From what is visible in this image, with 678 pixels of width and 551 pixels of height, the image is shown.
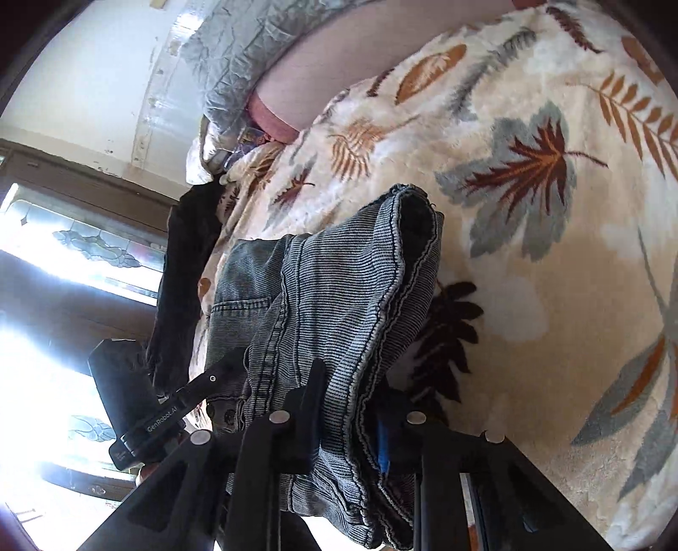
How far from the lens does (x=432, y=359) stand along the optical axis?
17.2 cm

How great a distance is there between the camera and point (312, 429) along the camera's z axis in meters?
0.076

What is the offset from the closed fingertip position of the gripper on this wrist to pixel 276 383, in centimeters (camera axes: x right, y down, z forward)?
(-4.0, 1.2, 1.3)

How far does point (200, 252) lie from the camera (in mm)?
677

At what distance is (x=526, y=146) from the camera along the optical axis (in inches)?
5.86

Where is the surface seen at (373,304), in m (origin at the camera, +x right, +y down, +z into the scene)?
(0.012, 0.002, 0.104)

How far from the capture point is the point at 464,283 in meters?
0.172

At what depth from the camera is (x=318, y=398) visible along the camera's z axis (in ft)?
0.305

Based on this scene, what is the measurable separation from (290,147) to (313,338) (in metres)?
0.572

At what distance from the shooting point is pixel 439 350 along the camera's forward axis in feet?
0.559

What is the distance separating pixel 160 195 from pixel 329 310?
1472 mm

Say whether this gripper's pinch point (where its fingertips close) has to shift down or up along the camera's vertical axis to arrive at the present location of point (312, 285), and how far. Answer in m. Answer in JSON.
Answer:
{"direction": "up", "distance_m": 0.044}

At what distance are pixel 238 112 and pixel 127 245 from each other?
91.9cm

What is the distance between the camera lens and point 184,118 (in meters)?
0.745

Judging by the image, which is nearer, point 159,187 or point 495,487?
point 495,487

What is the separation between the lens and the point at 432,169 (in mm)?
205

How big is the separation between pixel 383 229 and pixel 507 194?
0.424 feet

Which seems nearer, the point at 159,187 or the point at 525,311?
the point at 525,311

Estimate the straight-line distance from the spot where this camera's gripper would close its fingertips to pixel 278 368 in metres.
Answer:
0.041

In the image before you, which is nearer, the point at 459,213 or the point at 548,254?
the point at 548,254

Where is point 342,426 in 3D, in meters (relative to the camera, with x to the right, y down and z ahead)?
(0.000, 0.048, 0.090)

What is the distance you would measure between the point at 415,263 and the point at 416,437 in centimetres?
6.7

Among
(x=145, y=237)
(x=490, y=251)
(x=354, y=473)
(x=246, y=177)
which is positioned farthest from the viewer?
(x=145, y=237)

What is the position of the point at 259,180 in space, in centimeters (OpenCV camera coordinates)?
(-21.5, -30.3, 59.3)

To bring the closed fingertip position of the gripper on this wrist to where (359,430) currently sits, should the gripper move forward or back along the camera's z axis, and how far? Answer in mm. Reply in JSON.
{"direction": "back", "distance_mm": 40}

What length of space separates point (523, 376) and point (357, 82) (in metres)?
0.585

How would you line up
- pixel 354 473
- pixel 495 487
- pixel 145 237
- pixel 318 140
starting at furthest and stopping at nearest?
1. pixel 145 237
2. pixel 318 140
3. pixel 354 473
4. pixel 495 487
